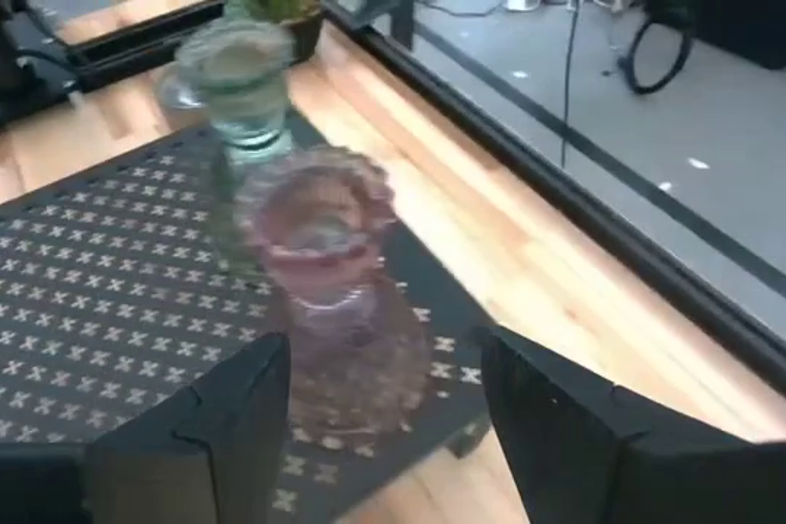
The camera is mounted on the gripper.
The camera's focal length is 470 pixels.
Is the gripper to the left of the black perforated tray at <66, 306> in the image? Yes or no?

No.

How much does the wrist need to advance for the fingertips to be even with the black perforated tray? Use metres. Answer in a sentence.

In the pointing direction, the distance still to close between the jaws and the black perforated tray is 0.094m.

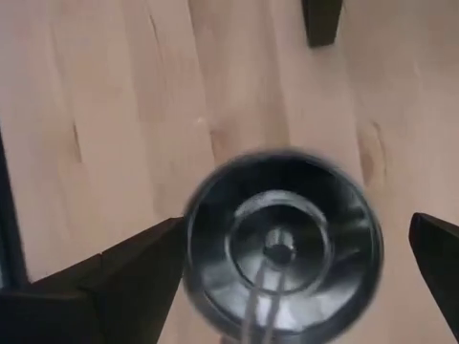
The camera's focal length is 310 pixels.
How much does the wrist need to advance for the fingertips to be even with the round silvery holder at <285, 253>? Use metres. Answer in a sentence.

In the pointing direction, the distance still to close between the jaws and the round silvery holder is 0.008m.

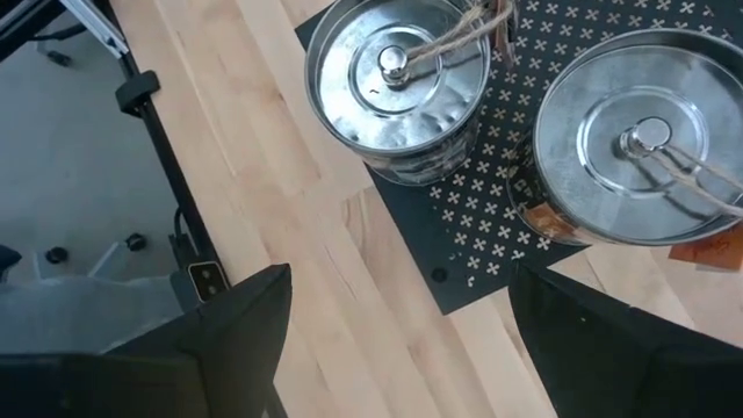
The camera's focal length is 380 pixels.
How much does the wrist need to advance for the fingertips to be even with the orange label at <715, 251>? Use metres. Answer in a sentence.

In the pointing direction, the distance still to close between the jaws and the orange label at <715, 251> is 0.024m.

